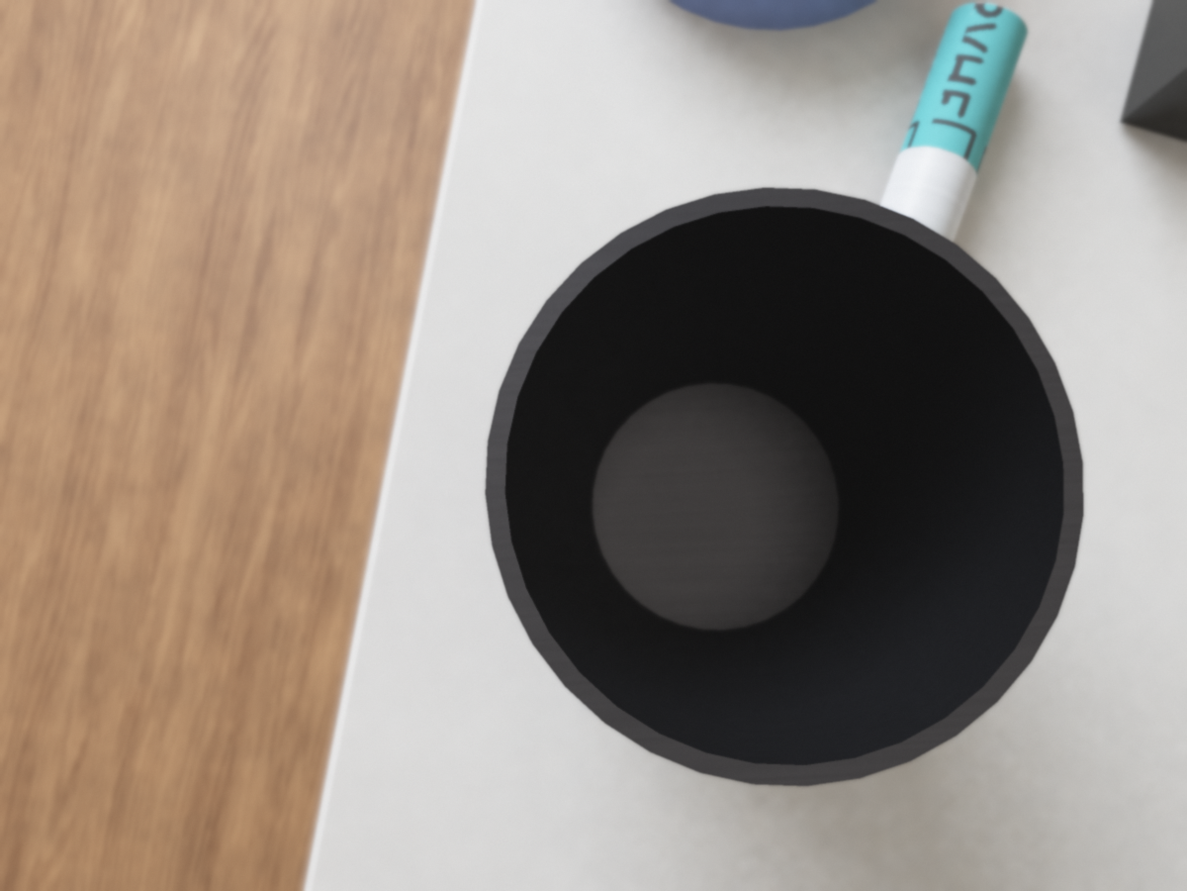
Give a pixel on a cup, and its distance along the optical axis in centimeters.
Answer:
(784, 486), 24.5 centimeters

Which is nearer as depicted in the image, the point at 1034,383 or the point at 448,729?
the point at 1034,383

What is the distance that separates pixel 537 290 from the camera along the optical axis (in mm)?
254

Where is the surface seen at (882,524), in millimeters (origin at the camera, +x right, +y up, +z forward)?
(60, -16, 220)

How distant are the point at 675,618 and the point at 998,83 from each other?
14.2cm

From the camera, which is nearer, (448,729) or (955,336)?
(955,336)

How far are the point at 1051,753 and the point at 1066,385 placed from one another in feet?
0.28

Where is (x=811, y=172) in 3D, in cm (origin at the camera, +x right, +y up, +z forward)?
(5.3, 6.6, 25.7)

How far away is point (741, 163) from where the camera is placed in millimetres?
257

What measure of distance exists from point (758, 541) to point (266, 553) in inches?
38.55

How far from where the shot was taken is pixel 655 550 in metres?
0.24

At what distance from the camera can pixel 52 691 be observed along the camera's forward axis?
1123mm

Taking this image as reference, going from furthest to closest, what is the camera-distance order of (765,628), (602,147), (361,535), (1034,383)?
(361,535) → (602,147) → (765,628) → (1034,383)

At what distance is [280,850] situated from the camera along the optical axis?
3.633ft

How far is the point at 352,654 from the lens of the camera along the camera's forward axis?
246 millimetres

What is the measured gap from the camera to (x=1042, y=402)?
0.530 ft

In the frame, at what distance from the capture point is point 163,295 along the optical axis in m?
1.17

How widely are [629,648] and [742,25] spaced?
157 millimetres
